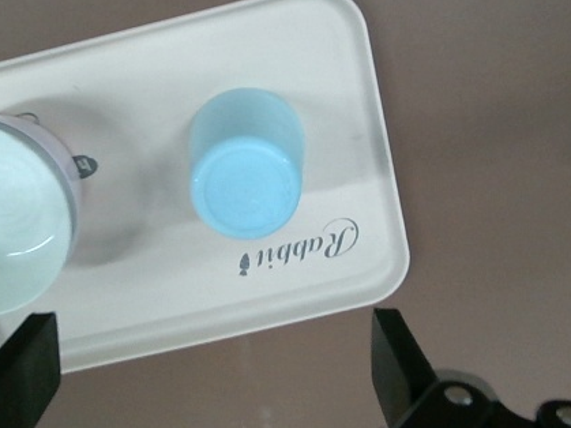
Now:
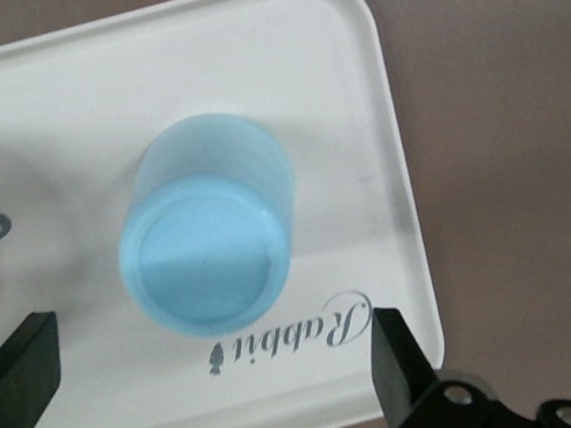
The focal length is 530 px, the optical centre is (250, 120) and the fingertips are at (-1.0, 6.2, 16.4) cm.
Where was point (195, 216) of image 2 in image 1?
[240, 163]
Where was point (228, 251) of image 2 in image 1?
[261, 186]
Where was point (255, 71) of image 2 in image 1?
[277, 58]
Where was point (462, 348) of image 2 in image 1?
[424, 262]
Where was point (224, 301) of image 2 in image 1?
[257, 221]
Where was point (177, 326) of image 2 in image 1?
[228, 234]
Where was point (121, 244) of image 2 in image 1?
[191, 181]
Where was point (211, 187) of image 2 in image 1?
[250, 143]
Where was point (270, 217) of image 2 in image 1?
[289, 164]
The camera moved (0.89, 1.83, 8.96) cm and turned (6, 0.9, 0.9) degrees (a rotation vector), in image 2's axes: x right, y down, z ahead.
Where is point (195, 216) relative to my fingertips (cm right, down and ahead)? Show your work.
Same point in image 1: (240, 163)
Lens distortion: small
With the camera's turn undone = (240, 163) rotated by (-6, -0.9, -0.9) degrees = (233, 220)
Shift in x = 233 - 195 = 38 px
Pixels from centre = 233 - 250 = -17 px
Depth = (focal length * move right - pixels from centre * move ahead) / shift = (530 * 0.89 - (-17) * 8.96) / 38 = (471.7 - (-152.32)) / 38 = 624.02 / 38 = 16.4 cm
Right of the camera = (x - centre x) * depth / focal length = (195 - 250) * 16.4 / 530 = -1.7 cm
Down from the camera = (y - centre y) * depth / focal length = (216 - 120) * 16.4 / 530 = 3.0 cm
Offset = (right, down, depth) - fingertips = (-1.7, 3.0, 16.4) - (-1.0, 6.2, 16.4) = (-0.7, -3.2, 0.0) cm
Between the fingers? no
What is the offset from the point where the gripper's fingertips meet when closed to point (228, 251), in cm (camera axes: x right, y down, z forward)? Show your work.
Same point in image 1: (261, 186)
Lens distortion: small
With the camera's turn undone = (261, 186) rotated by (-6, -0.9, -0.9) degrees = (254, 243)
Shift in x = 254 - 228 = 26 px
Pixels from centre = 254 - 250 = 4 px
Depth = (focal length * move right - pixels from centre * move ahead) / shift = (530 * 0.89 - 4 * 8.96) / 26 = (471.7 - 35.84) / 26 = 435.86 / 26 = 16.8 cm
Right of the camera = (x - centre x) * depth / focal length = (228 - 250) * 16.8 / 530 = -0.7 cm
Down from the camera = (y - centre y) * depth / focal length = (251 - 120) * 16.8 / 530 = 4.2 cm
Offset = (right, down, depth) - fingertips = (-0.7, 4.2, 16.8) - (-1.0, 6.2, 16.4) = (0.3, -2.0, 0.4) cm
Between the fingers? no
